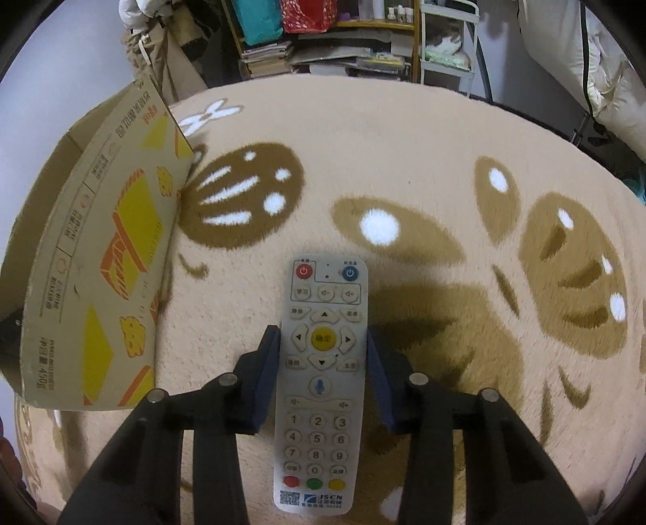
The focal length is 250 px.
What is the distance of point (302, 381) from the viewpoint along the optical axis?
0.107 metres

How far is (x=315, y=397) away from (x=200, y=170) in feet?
0.711

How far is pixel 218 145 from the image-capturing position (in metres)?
0.221

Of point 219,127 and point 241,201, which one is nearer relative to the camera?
point 241,201

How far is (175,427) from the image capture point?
0.057 meters

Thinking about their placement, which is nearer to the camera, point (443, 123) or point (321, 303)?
point (321, 303)

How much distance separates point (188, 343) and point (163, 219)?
0.330 ft

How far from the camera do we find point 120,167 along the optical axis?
0.112 m

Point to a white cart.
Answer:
(448,40)

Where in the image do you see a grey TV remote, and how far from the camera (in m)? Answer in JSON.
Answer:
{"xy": [323, 372], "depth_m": 0.108}

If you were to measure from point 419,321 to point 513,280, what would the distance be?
7.6 centimetres

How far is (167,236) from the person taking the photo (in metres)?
0.176

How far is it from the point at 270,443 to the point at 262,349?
2.69 inches

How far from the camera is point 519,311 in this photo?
0.122 m

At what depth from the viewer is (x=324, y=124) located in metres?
0.213

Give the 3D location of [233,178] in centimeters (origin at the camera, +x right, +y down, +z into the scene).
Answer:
(-7.5, -7.6, 19.3)

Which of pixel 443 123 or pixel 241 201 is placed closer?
pixel 241 201

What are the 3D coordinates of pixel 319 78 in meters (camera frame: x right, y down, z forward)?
(-0.002, -0.263, 0.274)

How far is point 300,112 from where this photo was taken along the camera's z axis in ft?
0.752
